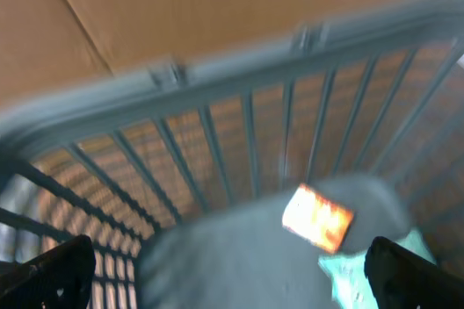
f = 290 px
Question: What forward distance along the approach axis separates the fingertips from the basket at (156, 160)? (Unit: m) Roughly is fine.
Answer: Something like 0.16 m.

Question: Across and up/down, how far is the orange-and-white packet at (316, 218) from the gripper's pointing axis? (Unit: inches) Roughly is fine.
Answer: It's 4 in right and 6 in down.

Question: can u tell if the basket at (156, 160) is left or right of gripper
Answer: Should be left.

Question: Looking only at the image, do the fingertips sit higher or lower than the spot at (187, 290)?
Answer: The fingertips are higher in the image.

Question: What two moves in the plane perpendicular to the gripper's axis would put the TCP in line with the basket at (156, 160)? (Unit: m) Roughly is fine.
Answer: Move the gripper 0.07 m left and 0.05 m down.

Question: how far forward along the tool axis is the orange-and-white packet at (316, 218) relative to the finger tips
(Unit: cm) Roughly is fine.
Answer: 21 cm along the approach axis.

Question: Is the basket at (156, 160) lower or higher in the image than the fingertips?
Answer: In the image, the basket at (156, 160) appears higher than the fingertips.

